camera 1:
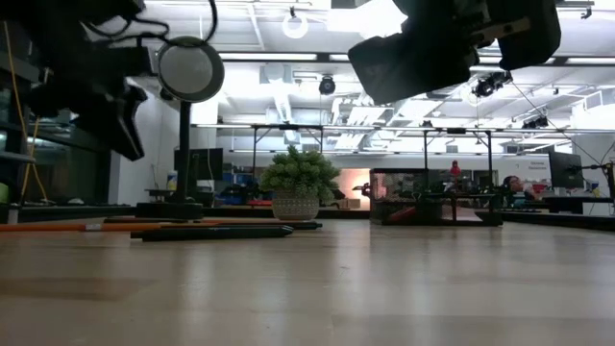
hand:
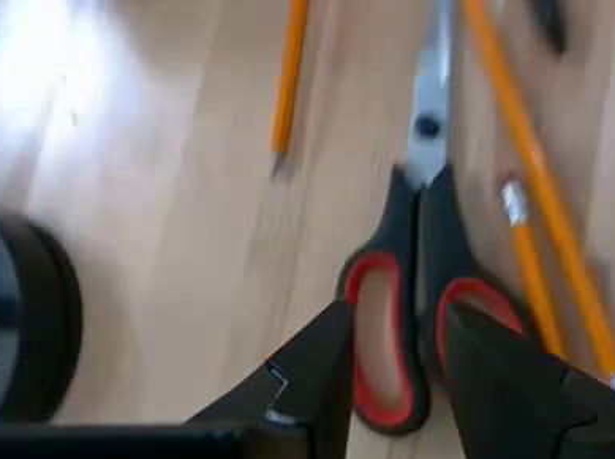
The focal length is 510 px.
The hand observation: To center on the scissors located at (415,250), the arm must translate right.
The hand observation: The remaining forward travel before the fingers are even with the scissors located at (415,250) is 9.1 cm.
